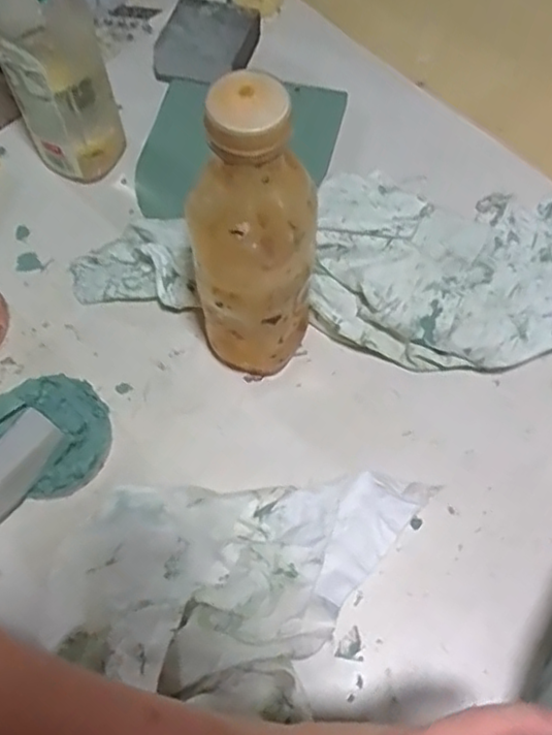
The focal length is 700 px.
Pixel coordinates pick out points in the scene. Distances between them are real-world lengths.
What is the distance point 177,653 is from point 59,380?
0.208 metres

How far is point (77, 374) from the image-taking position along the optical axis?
49.8cm

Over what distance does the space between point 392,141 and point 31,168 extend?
294 millimetres

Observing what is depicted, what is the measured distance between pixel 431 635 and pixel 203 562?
0.145 meters

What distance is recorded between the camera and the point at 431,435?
464 mm

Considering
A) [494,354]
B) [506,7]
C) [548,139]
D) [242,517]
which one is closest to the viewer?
[242,517]

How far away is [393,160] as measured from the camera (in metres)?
0.573

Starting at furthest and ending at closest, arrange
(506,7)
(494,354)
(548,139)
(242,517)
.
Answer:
(506,7)
(548,139)
(494,354)
(242,517)

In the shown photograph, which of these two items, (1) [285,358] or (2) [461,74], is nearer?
(1) [285,358]

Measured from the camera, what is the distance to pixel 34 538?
0.436 m

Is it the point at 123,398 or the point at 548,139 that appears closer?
the point at 123,398

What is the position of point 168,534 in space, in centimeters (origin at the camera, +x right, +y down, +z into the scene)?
(-6.4, 10.0, 41.0)

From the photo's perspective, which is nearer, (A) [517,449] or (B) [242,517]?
(B) [242,517]

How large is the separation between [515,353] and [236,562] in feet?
0.739

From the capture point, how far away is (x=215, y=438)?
46.8 cm

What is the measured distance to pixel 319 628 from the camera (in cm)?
40.7

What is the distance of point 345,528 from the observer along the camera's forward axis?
41.4cm

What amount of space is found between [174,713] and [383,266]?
0.320 metres

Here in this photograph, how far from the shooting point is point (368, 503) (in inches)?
16.75

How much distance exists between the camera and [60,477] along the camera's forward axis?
17.79 inches

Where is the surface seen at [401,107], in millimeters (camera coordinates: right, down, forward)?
(104, -213, 599)

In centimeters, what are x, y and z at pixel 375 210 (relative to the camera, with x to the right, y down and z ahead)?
(6.8, -10.6, 48.8)

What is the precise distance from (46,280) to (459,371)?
1.028 ft
